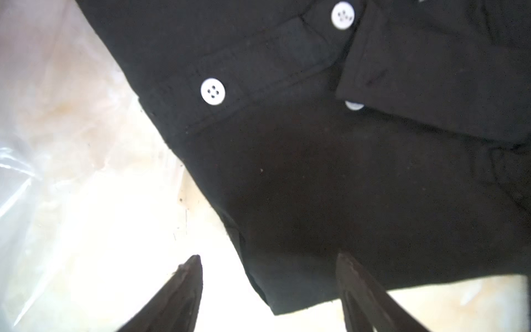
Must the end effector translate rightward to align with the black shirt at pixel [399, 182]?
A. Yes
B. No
A

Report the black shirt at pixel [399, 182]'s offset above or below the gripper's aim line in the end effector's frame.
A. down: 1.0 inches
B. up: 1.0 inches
B

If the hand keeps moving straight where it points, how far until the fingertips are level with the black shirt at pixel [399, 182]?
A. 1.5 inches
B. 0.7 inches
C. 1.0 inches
A

